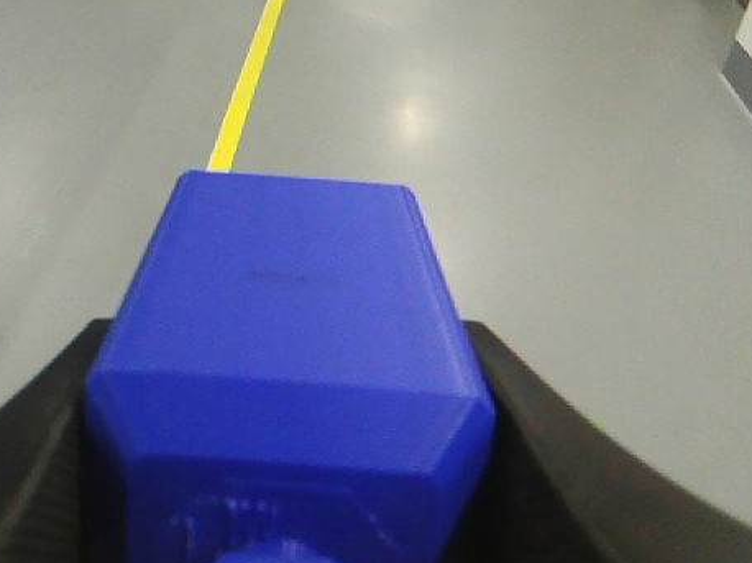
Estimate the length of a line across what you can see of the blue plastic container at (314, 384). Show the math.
Physical span ≈ 4.7 cm
Edge pixels: (86, 384), (486, 384)
Span in the image = 486 - 86 = 400 px
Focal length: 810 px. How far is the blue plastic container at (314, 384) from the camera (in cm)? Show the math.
Distance = focal length * physical span / span in the image = 810 * 4.7 / 400 = 9.5 cm
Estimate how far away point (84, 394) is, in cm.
9.2
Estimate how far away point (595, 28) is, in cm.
283.1
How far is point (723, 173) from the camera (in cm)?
210.4
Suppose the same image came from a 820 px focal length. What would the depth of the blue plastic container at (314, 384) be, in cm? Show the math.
Distance = focal length * physical span / span in the image = 820 * 4.7 / 400 = 9.6 cm
